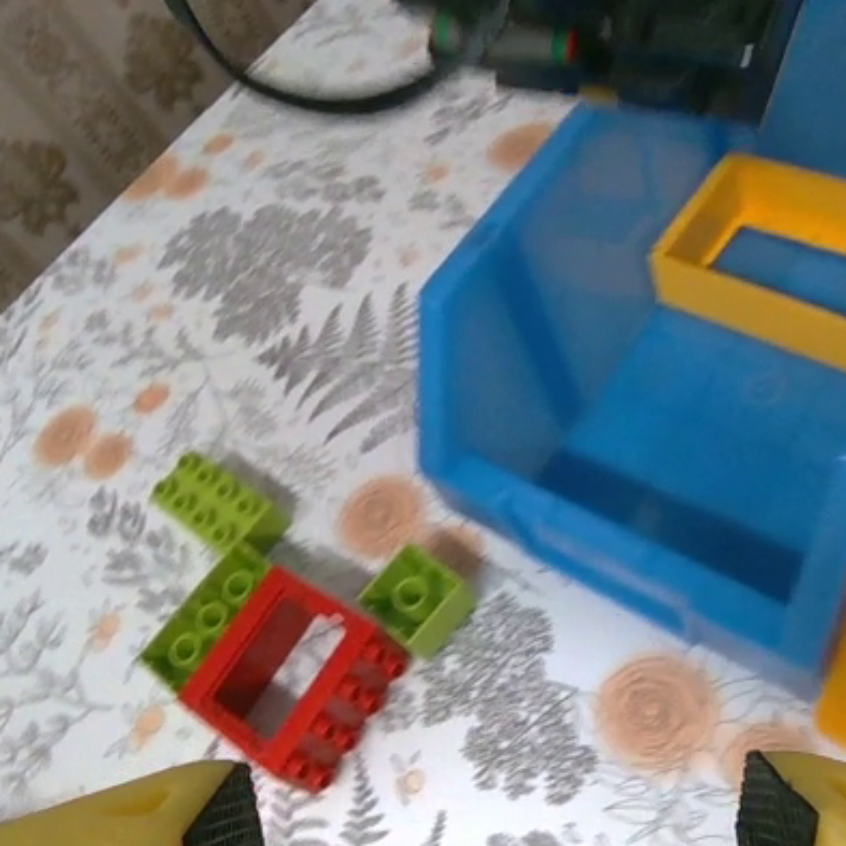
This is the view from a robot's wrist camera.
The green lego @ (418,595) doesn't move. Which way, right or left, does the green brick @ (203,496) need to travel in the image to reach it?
right
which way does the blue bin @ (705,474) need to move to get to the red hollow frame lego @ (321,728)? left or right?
left
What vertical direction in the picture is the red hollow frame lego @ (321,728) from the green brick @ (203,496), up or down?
down
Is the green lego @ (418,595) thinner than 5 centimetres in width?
yes
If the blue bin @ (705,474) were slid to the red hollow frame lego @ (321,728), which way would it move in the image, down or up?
down
